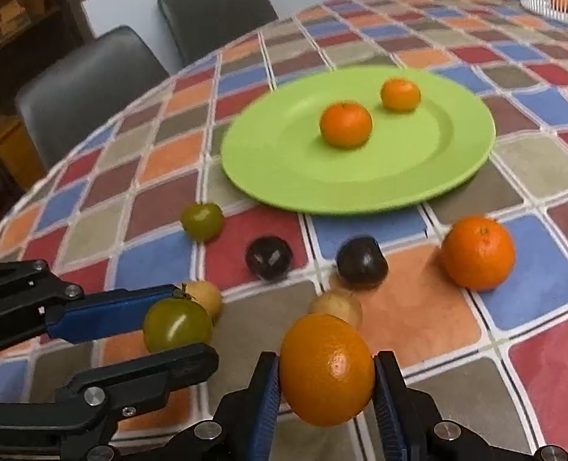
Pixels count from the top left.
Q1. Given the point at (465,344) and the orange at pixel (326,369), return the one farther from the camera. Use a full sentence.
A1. Looking at the point at (465,344) and the orange at pixel (326,369), the one further back is the point at (465,344).

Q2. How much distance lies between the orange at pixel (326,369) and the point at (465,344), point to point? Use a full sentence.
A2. The distance of the orange at pixel (326,369) from the point at (465,344) is about 9.6 cm.

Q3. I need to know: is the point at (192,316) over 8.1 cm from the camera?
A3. Yes

